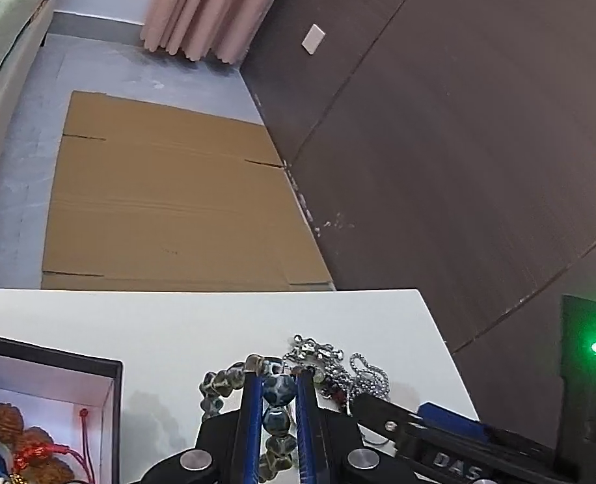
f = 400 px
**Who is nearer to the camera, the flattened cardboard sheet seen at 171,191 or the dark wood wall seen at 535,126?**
The dark wood wall

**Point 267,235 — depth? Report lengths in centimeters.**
103.7 centimeters

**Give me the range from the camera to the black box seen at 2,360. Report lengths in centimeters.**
12.8 centimeters

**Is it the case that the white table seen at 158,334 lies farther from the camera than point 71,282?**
Nope

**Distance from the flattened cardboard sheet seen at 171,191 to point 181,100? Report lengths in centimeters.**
48.3 centimeters

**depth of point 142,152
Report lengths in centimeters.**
101.1 centimeters

